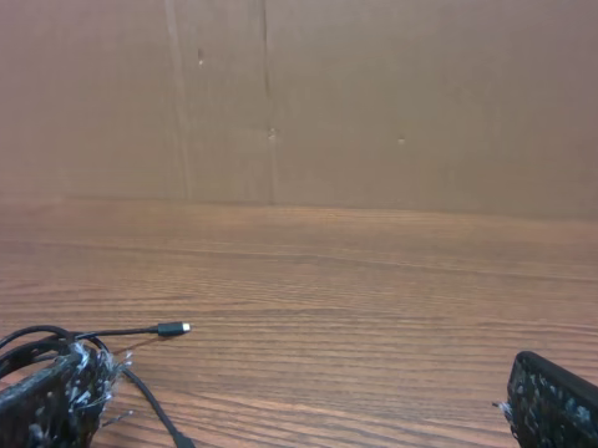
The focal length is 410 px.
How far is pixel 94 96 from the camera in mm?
647

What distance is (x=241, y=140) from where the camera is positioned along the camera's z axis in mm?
630

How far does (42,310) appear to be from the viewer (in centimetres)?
43.2

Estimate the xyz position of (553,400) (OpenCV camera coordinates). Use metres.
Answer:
(0.049, 0.034, 0.075)

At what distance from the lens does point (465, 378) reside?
1.056ft

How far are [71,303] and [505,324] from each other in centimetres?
44.5

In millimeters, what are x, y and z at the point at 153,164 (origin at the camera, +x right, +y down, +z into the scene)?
(-239, -98, 678)

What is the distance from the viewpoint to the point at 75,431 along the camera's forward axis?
8.2 centimetres

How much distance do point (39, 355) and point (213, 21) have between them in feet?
1.509

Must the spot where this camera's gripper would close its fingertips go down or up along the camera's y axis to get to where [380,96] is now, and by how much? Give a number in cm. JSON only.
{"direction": "up", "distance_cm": 21.4}

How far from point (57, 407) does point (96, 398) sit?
1.5 cm

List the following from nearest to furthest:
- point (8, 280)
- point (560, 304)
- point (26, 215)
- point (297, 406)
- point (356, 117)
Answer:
point (297, 406) < point (560, 304) < point (8, 280) < point (356, 117) < point (26, 215)

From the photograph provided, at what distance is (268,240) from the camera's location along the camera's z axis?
54.9 cm

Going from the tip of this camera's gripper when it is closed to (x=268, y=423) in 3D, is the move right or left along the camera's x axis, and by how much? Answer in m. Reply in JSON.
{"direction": "left", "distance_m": 0.025}

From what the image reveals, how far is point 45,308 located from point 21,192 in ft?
1.401

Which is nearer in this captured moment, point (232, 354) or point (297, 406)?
point (297, 406)

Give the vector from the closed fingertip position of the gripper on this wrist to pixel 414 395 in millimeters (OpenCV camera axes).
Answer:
(87, 99, 216)

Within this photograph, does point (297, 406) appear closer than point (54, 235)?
Yes

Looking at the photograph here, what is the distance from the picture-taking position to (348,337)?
372 millimetres

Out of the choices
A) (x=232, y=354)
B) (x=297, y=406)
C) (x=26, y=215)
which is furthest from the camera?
(x=26, y=215)

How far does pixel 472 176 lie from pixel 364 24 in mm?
263

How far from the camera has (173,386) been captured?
0.331 m

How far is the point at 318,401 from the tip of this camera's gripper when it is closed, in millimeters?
239

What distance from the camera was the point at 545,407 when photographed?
0.257ft

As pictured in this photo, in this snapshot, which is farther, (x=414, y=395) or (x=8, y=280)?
(x=8, y=280)

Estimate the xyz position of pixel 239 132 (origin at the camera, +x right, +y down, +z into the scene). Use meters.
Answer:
(-0.090, -0.141, 0.626)

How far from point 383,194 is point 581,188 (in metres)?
0.281
